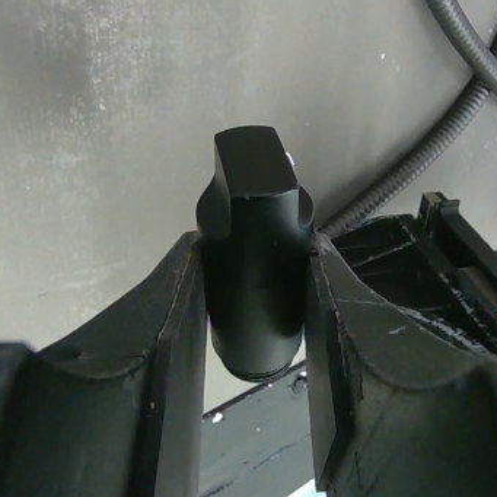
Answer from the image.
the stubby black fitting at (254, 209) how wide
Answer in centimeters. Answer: 2.3 cm
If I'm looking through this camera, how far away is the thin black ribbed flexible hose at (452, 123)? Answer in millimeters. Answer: 359 mm
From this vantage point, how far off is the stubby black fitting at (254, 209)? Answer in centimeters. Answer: 10.7 cm
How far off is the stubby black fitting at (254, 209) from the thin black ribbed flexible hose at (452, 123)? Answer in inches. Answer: 11.2 in
